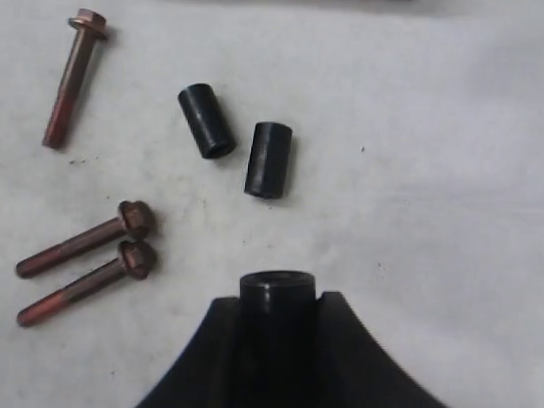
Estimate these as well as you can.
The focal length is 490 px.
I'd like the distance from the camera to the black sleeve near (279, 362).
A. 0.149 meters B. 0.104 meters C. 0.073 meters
B. 0.104 meters
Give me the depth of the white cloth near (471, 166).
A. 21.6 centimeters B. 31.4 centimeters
A. 21.6 centimeters
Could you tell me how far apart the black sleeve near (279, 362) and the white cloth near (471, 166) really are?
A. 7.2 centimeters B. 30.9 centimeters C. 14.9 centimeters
C. 14.9 centimeters
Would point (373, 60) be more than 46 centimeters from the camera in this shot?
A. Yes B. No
B. No
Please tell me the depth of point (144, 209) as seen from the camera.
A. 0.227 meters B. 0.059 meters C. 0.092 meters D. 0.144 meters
A. 0.227 meters
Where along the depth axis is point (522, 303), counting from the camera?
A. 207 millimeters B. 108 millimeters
A. 207 millimeters
